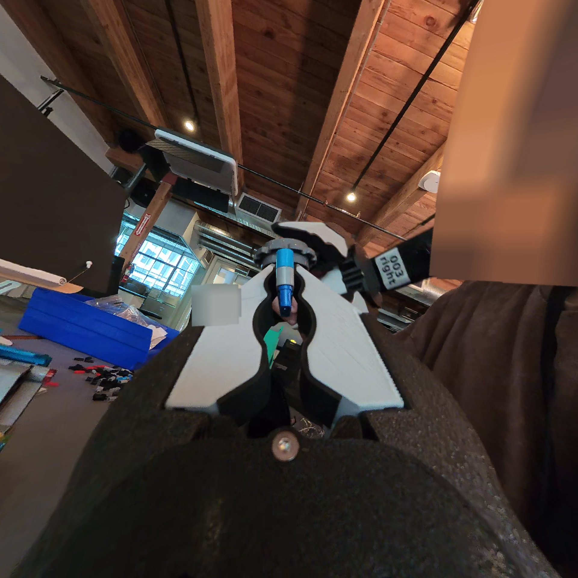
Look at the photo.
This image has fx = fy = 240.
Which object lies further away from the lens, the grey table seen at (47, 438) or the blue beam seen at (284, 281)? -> The grey table.
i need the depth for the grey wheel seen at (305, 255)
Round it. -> 15 cm.
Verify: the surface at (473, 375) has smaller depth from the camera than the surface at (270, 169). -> Yes.
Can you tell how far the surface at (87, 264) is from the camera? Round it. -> 52 cm.
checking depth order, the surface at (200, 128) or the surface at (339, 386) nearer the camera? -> The surface at (339, 386).
